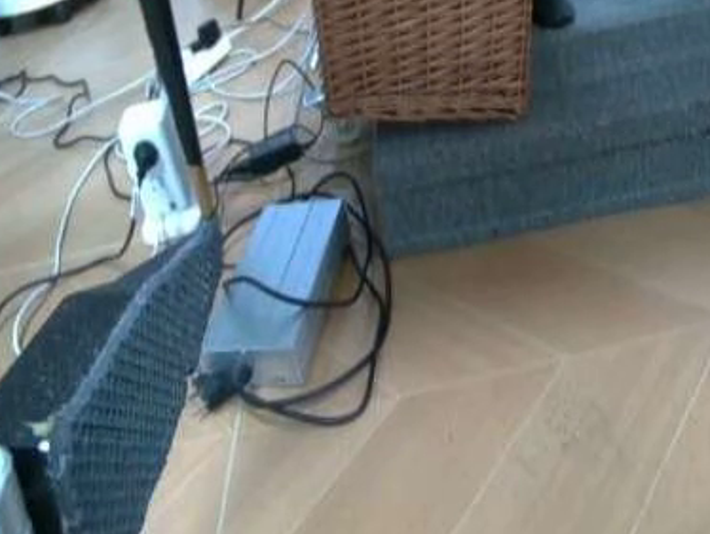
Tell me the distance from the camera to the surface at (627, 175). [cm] 83.7
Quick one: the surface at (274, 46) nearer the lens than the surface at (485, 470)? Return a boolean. False
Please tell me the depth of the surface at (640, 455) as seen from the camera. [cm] 61.5
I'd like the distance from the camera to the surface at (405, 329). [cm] 81.4
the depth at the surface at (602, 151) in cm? 82.3
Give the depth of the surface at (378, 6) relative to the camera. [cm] 81.2
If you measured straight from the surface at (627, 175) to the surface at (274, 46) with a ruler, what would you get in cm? 103.4
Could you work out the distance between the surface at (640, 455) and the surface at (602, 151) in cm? 34.3
